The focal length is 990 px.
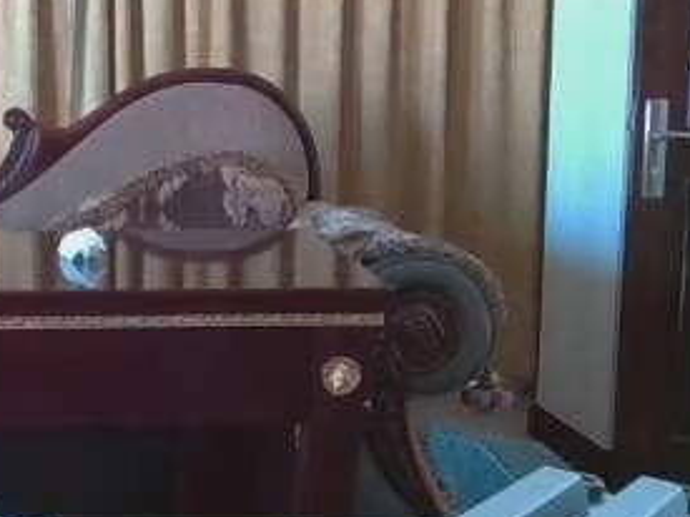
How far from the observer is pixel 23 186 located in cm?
253.5

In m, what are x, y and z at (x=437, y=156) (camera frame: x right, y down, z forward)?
(0.298, -0.340, 3.378)

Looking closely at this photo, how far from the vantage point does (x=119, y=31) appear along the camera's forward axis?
10.045 feet

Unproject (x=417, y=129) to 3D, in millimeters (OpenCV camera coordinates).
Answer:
(233, -433, 3374)

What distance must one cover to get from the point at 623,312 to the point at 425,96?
108.7 centimetres

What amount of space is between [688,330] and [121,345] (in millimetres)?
1887

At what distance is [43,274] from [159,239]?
28.3 centimetres

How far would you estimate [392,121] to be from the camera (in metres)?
3.357

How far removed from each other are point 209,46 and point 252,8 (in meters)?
0.185

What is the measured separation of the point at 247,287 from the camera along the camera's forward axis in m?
1.074

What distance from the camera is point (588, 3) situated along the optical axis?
279.2 cm

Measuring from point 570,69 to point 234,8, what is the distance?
105.2 cm

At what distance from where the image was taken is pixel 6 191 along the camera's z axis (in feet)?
8.280

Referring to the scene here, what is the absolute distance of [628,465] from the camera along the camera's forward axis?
261.6 cm

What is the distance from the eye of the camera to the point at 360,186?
11.030 ft

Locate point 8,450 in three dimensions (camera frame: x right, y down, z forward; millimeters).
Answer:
(-515, 299, 1464)

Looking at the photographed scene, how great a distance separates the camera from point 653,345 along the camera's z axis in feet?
8.544

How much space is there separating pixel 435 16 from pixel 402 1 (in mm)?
117
